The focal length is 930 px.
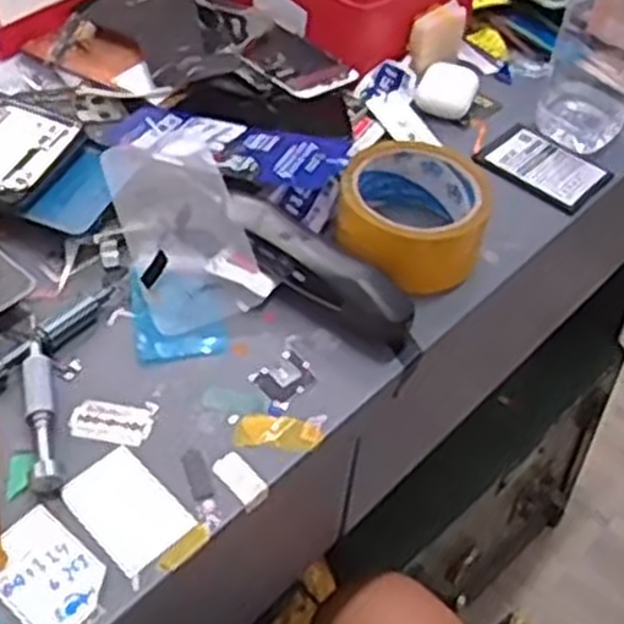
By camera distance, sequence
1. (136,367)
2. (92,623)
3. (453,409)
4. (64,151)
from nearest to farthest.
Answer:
(92,623) < (136,367) < (64,151) < (453,409)

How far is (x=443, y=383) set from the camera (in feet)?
2.899

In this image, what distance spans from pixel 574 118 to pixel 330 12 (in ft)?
0.676

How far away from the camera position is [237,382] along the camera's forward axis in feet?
1.740

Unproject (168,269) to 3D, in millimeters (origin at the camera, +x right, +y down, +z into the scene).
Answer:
(-87, -27, 568)

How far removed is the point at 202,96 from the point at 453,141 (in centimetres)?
20.0

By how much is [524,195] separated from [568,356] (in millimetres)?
471

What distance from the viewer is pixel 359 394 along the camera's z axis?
1.751 feet

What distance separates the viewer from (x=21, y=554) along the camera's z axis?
456 millimetres

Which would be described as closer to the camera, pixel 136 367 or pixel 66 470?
pixel 66 470

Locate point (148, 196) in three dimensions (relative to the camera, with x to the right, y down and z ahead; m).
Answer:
(-0.102, -0.073, 0.583)

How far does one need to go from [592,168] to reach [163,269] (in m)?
0.326

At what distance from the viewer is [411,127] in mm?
690

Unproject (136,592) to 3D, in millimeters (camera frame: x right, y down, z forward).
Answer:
(-79, 125, 449)

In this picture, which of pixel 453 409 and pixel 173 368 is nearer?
pixel 173 368

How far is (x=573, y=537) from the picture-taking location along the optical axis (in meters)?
1.313

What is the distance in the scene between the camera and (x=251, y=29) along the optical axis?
0.721m

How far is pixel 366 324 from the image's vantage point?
0.553m

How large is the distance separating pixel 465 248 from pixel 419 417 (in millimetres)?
316

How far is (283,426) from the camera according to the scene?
1.682 feet

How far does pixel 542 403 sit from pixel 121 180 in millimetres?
619

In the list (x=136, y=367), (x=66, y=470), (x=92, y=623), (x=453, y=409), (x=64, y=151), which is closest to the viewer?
(x=92, y=623)
